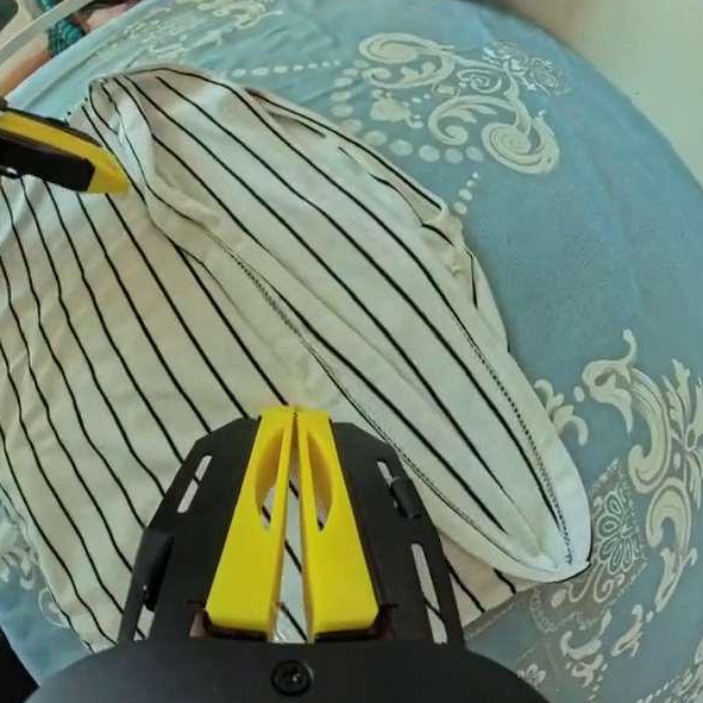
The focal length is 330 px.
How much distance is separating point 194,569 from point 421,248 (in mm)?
199

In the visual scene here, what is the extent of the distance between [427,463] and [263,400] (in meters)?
0.10

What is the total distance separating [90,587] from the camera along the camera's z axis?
0.13m

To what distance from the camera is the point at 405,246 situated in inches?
7.98

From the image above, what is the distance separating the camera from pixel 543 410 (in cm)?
18.8

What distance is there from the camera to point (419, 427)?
0.18 metres

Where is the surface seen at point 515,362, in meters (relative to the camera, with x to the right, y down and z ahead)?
(0.099, 0.003, 0.192)

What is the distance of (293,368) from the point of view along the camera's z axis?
0.18 m

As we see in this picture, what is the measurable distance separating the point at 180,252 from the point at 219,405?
0.11m

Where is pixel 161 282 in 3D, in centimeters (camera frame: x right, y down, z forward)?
(-12.1, -5.0, 19.4)

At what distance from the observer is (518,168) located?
24.4 centimetres

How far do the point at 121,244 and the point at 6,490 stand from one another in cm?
20.7

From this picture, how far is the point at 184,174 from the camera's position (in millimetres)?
215

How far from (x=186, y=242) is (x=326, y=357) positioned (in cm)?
12.3

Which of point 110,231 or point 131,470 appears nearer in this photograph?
point 131,470

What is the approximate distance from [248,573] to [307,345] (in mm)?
140

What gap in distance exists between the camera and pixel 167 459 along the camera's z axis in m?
0.17

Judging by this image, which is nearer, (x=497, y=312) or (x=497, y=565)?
(x=497, y=565)

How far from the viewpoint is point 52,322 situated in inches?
7.15

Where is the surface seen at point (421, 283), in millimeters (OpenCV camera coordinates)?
(42, -40, 197)

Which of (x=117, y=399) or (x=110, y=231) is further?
(x=110, y=231)
